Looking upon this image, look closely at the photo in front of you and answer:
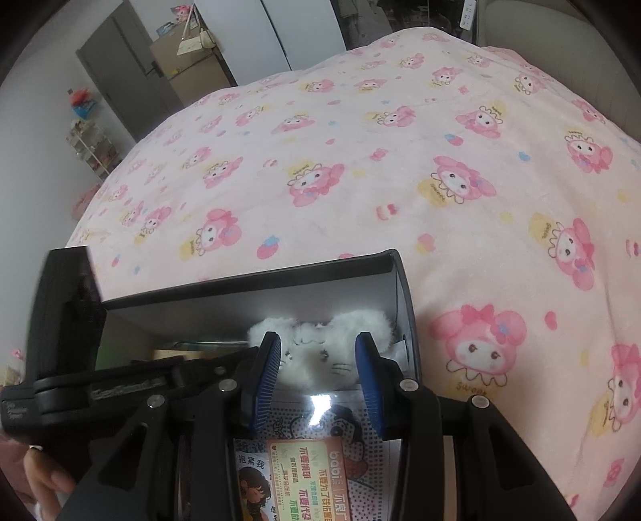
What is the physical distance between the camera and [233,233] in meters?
0.308

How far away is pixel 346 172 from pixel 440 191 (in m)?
0.124

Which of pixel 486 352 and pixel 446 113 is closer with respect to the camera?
pixel 486 352

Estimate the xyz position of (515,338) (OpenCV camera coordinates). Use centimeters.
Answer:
(16.1, 5.2, 14.8)

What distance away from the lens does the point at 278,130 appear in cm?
42.9

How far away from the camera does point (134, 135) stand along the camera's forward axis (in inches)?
71.35

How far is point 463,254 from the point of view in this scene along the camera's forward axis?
20.0cm

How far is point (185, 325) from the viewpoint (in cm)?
20.9

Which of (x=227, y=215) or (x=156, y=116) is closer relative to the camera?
(x=227, y=215)

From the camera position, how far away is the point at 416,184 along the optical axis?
25.8cm

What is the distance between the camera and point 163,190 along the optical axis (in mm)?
456

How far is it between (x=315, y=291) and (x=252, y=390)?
0.086 meters

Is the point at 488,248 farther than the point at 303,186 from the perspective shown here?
No

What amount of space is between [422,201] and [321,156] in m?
0.171

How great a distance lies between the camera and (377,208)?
0.852 feet

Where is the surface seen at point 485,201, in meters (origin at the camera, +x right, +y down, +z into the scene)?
(0.184, -0.079, 0.216)

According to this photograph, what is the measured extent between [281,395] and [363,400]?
0.059 meters

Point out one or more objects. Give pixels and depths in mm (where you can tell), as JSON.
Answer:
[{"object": "white fluffy cat toy", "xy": [320, 353], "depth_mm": 157}, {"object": "cartoon-printed packet", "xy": [367, 429]}, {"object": "pink cartoon bedspread", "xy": [400, 160], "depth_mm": 285}, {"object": "dark open box", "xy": [256, 280], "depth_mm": 146}, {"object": "door", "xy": [132, 76]}]
